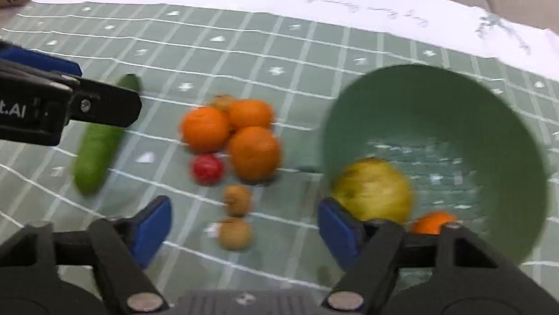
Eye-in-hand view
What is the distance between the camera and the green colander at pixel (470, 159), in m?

The depth of the green colander at pixel (470, 159) is 0.281 m.

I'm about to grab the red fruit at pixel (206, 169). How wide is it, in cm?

Edge to edge, the red fruit at pixel (206, 169) spans 2.9 cm.

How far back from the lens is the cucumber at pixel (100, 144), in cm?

The distance between the lens and the cucumber at pixel (100, 144) is 31.0 cm.

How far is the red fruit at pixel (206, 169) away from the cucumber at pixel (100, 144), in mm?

The Euclidean distance from the red fruit at pixel (206, 169) to the cucumber at pixel (100, 144) measures 109 mm.

